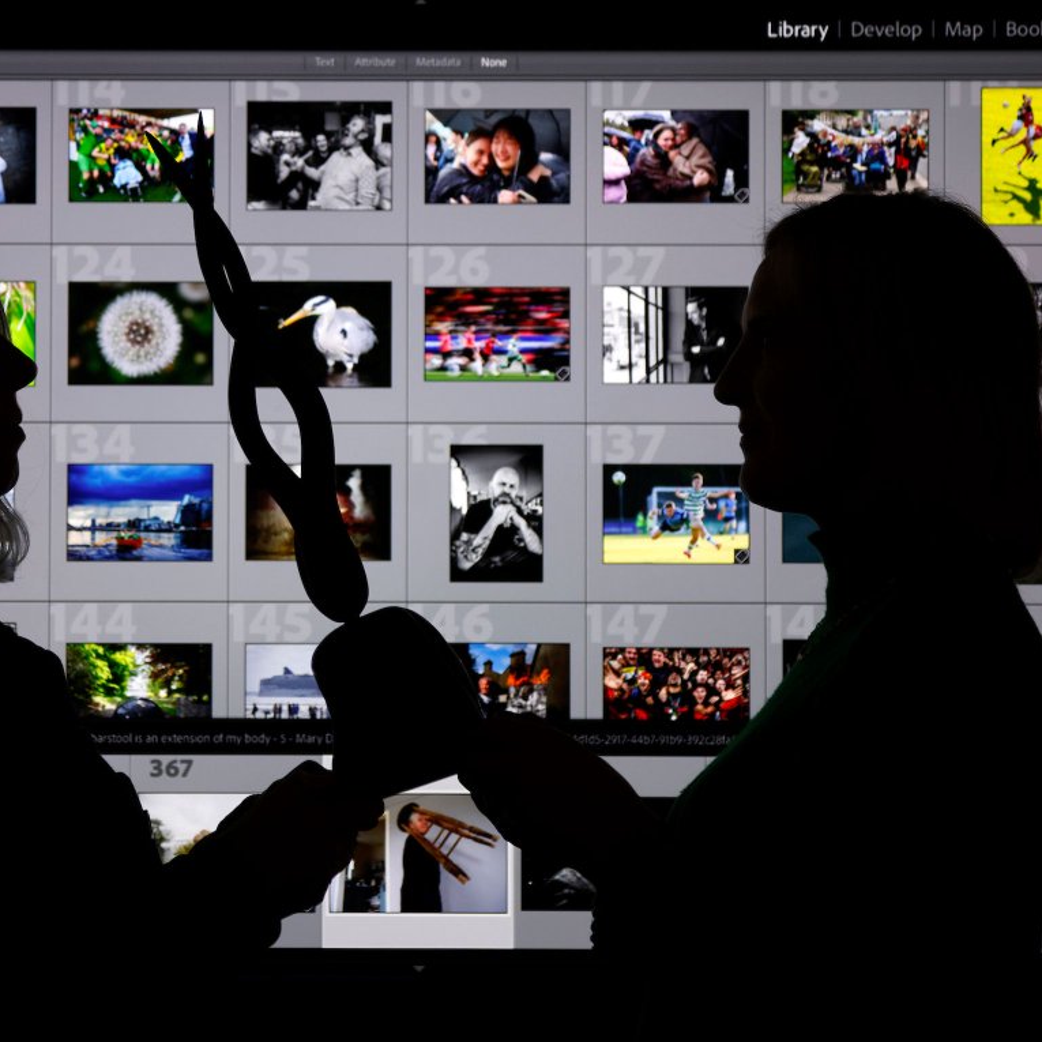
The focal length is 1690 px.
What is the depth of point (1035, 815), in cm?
117.4
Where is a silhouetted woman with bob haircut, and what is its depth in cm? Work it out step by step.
Location: (868, 708)
Edges: (777, 1030), (940, 199)
Apparent span = sqrt((940 - 777)**2 + (1030 - 199)**2) = 847 px
True span ~ 62.0 cm
Distance = focal length * true span / apparent span = 1690 * 62.0 / 847 = 123.7 cm
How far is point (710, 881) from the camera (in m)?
1.220
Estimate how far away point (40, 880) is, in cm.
115.3
